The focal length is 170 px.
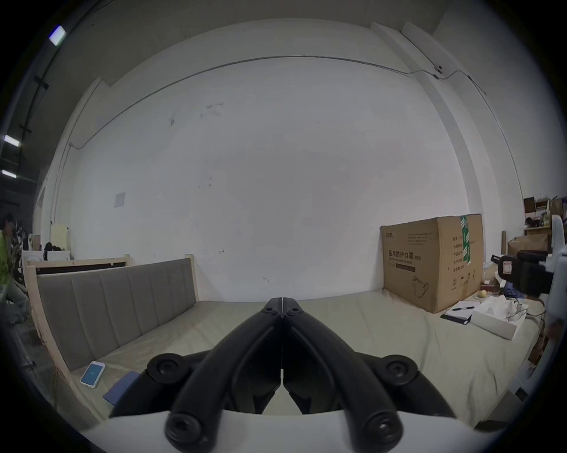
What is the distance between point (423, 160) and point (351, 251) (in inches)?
48.15

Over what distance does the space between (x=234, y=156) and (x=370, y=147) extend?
117.1cm

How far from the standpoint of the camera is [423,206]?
3.831 feet

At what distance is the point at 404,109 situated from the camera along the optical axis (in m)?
1.238

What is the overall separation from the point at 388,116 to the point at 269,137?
1.241m

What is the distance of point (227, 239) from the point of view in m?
1.236

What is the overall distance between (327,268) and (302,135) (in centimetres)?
108.9

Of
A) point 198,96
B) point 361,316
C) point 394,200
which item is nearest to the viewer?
point 361,316

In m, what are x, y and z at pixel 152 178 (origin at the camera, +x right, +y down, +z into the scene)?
(-1.344, -0.498, 1.324)

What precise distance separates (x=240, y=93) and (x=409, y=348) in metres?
2.264

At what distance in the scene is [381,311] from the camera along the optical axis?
749mm

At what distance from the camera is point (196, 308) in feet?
3.276

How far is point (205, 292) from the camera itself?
1.211m

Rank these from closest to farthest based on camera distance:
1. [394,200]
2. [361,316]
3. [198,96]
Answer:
[361,316], [394,200], [198,96]

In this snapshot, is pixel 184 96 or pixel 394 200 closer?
pixel 394 200

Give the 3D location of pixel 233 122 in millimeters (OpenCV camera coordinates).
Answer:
(-464, -976, 1316)

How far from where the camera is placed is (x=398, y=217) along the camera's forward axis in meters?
1.179

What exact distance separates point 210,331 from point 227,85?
223.6 centimetres

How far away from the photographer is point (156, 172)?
1.326 metres

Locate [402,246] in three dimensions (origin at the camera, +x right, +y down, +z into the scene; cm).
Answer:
(76.9, 12.8, 90.4)

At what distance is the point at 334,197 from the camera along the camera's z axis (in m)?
1.218

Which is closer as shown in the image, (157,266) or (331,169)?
(157,266)

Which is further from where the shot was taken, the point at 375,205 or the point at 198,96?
the point at 198,96
